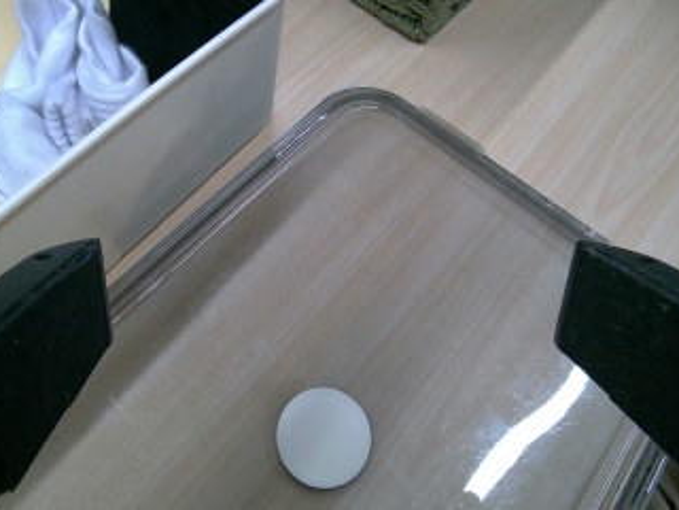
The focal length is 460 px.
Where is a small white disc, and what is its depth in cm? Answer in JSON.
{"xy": [325, 436], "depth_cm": 17.2}
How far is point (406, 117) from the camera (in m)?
0.236
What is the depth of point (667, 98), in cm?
25.4
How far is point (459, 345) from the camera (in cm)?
19.2
